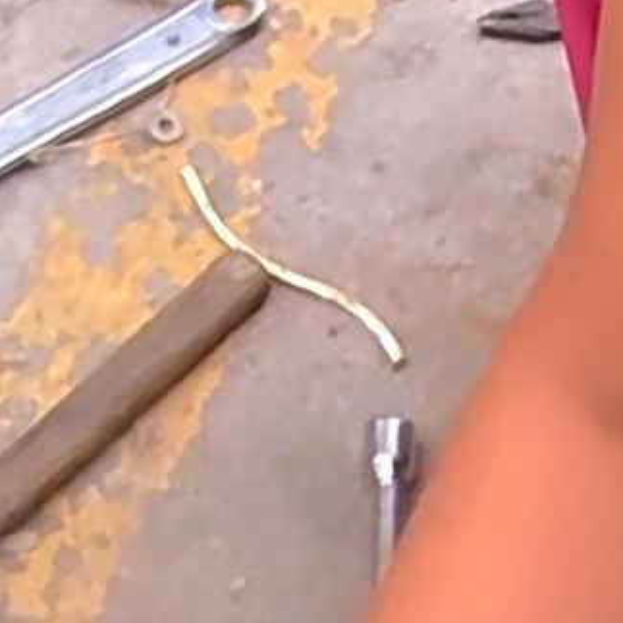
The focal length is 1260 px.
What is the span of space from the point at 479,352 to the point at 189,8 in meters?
0.27

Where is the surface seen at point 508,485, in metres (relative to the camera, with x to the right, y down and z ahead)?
(0.051, 0.045, 0.333)

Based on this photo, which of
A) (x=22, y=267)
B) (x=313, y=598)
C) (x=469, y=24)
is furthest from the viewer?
(x=469, y=24)

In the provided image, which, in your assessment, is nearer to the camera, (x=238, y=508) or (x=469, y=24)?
(x=238, y=508)

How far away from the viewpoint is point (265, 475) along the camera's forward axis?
626 mm

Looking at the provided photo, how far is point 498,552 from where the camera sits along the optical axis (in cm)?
32.8

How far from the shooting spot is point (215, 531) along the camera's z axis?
2.009 feet

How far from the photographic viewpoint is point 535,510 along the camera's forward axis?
0.33 metres

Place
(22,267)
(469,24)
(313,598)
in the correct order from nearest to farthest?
(313,598) < (22,267) < (469,24)

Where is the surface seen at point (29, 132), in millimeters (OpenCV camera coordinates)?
(-159, -101, 704)

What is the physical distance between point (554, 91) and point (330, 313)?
202mm

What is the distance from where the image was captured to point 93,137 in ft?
2.33

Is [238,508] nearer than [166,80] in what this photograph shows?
Yes

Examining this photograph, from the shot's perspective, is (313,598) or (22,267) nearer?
(313,598)

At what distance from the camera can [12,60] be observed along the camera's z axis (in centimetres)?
74.2

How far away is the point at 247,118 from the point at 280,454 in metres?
0.20

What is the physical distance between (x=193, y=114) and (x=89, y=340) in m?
0.15

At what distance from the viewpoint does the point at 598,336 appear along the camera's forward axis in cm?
33.3

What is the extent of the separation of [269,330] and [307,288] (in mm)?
32

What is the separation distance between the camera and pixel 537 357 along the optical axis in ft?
1.12

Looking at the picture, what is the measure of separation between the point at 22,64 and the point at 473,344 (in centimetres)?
31.4

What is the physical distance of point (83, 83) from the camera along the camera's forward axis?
0.72 m

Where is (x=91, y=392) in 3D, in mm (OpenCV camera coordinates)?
(-108, 40, 620)
